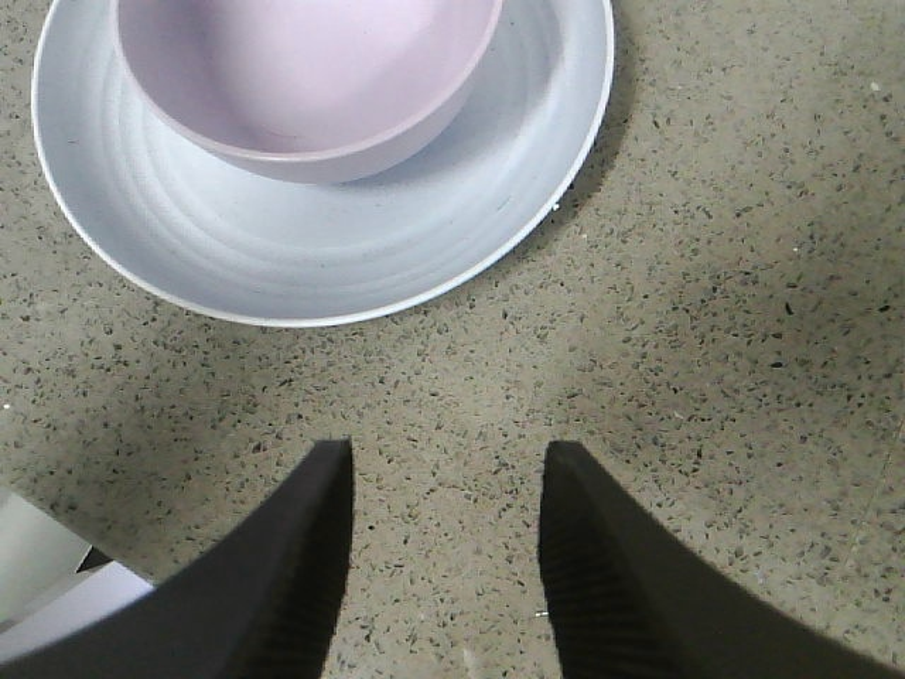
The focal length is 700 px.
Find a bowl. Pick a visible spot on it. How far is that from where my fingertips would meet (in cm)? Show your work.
Where the fingertips would meet: pixel (454, 497), depth ≈ 12.0 cm
Bowl: pixel (300, 91), depth ≈ 28.3 cm
Forward = object depth - fingertip depth = 28.3 - 12.0 = 16.3 cm
Right of the fingertips ≈ -6.2 cm
Down from the fingertips ≈ -12.3 cm
Straight-line distance = √(forward² + right² + down²) = √(16.3² + (-6.2)² + (-12.3)²) = 21.3 cm
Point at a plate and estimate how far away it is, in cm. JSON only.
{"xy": [231, 244], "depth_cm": 26.4}
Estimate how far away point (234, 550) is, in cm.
8.1
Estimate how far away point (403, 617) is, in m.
0.227
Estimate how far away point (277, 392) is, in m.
0.254
